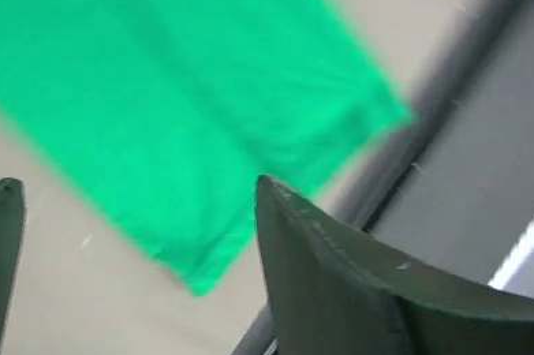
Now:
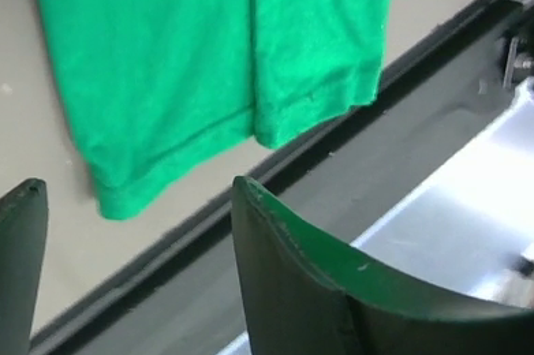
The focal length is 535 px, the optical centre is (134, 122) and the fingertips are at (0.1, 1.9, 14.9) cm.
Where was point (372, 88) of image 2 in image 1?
[397, 108]
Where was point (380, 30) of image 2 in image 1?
[369, 67]
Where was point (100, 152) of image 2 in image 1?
[162, 256]
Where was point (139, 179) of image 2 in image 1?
[202, 264]
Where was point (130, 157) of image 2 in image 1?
[192, 250]
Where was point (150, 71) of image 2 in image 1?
[172, 192]
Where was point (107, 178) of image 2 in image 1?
[173, 272]
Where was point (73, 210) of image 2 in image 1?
[175, 297]
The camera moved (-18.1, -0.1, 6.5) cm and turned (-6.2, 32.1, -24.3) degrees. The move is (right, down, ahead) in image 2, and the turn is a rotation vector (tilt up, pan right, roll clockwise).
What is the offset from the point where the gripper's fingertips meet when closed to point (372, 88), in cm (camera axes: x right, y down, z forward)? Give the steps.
In image 1: (397, 108)
Lens distortion: small
Corrected for the turn = (397, 108) rotated by (6.2, -32.1, 24.3) degrees = (83, 93)
Parallax in x = 83 - 372 = -289 px
Pixels from centre = 83 - 134 = -51 px
Depth = (focal length × move right - pixels from centre × move ahead) / parallax = (535 × (-18.1) - (-51) × 6.5) / (-289) = (-9683.5 - (-331.5)) / (-289) = -9352 / (-289) = 32.4 cm
Right of the camera = (x - centre x) × depth / focal length = (372 - 134) × 32.4 / 535 = 14.4 cm
Down from the camera = (y - centre y) × depth / focal length = (88 - 122) × 32.4 / 535 = -2.1 cm
Offset = (right, down, depth) - fingertips = (14.4, -2.1, 32.4) - (0.1, 1.9, 14.9) = (14.3, -4.0, 17.5) cm
Would closing now pinch that exact spot? no
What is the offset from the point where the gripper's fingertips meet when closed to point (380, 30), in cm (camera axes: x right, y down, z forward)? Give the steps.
In image 1: (369, 67)
Lens distortion: small
Corrected for the turn = (369, 67) rotated by (6.2, -32.1, 24.3) degrees = (78, 49)
Parallax in x = 78 - 380 = -302 px
Pixels from centre = 78 - 134 = -56 px
Depth = (focal length × move right - pixels from centre × move ahead) / parallax = (535 × (-18.1) - (-56) × 6.5) / (-302) = (-9683.5 - (-364)) / (-302) = -9319.5 / (-302) = 30.9 cm
Right of the camera = (x - centre x) × depth / focal length = (380 - 134) × 30.9 / 535 = 14.2 cm
Down from the camera = (y - centre y) × depth / focal length = (30 - 122) × 30.9 / 535 = -5.3 cm
Offset = (right, down, depth) - fingertips = (14.2, -5.3, 30.9) - (0.1, 1.9, 14.9) = (14.1, -7.2, 16.0) cm
Would closing now pinch that exact spot? no
